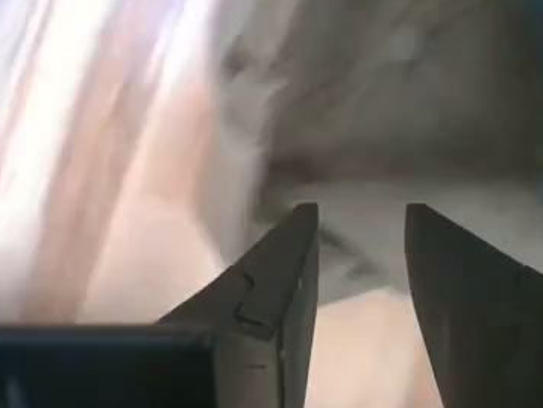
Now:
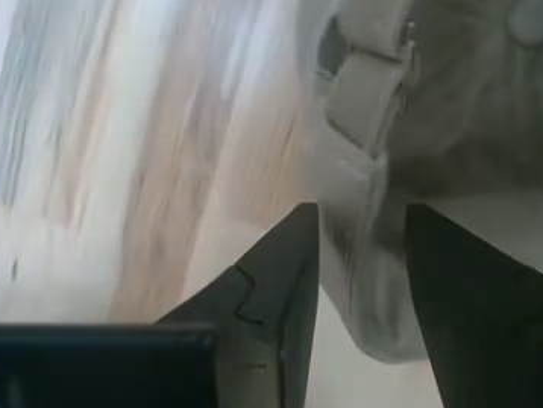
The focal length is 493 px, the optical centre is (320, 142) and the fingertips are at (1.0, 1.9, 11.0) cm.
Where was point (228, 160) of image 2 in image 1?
[146, 143]
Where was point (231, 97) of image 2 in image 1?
[152, 89]
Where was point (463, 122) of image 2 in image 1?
[342, 124]
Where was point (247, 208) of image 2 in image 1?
[161, 185]
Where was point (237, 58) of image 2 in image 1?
[160, 53]
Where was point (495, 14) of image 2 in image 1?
[372, 39]
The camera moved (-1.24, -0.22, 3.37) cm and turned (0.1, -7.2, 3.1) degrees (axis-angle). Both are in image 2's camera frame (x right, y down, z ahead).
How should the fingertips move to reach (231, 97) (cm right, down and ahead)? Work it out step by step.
Match in image 1: (152, 89)
Lens distortion: small
Corrected for the turn = (152, 89) rotated by (-0.1, 7.2, -3.1) degrees = (216, 99)
Disparity in x = 216 - 231 = -15 px
Pixels from centre = 216 - 320 = -104 px
Depth = (focal length * move right - pixels from centre * move ahead) / disparity = (493 * (-1.24) - (-104) * 3.37) / (-15) = (-611.32 - (-350.48)) / (-15) = -260.84 / (-15) = 17.4 cm
Right of the camera = (x - centre x) * depth / focal length = (231 - 320) * 17.4 / 493 = -3.1 cm
Down from the camera = (y - centre y) * depth / focal length = (97 - 142) * 17.4 / 493 = -1.6 cm
From the fingertips = (right, down, depth) - fingertips = (-3.1, -1.6, 17.4) - (1.0, 1.9, 11.0) = (-4.1, -3.5, 6.4) cm
Would closing now pinch that exact spot? no
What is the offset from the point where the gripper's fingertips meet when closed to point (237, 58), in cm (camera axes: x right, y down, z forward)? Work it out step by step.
Match in image 1: (160, 53)
Lens distortion: small
Corrected for the turn = (160, 53) rotated by (-0.1, 7.2, -3.1) degrees = (222, 64)
Disparity in x = 222 - 237 = -15 px
Pixels from centre = 222 - 320 = -98 px
Depth = (focal length * move right - pixels from centre * move ahead) / disparity = (493 * (-1.24) - (-98) * 3.37) / (-15) = (-611.32 - (-330.26)) / (-15) = -281.06 / (-15) = 18.7 cm
Right of the camera = (x - centre x) * depth / focal length = (237 - 320) * 18.7 / 493 = -3.1 cm
Down from the camera = (y - centre y) * depth / focal length = (58 - 142) * 18.7 / 493 = -3.2 cm
From the fingertips = (right, down, depth) - fingertips = (-3.1, -3.2, 18.7) - (1.0, 1.9, 11.0) = (-4.1, -5.1, 7.7) cm
Would closing now pinch that exact spot? no
